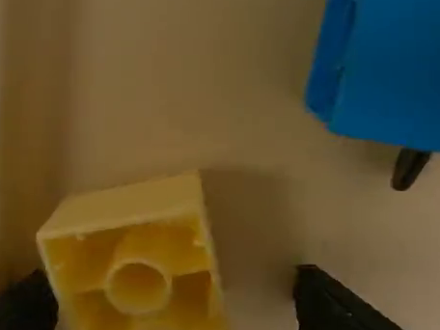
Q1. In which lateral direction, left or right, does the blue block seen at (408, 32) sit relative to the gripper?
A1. right

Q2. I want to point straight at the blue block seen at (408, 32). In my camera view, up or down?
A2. up

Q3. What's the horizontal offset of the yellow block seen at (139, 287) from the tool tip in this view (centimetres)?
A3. left 0.8 cm

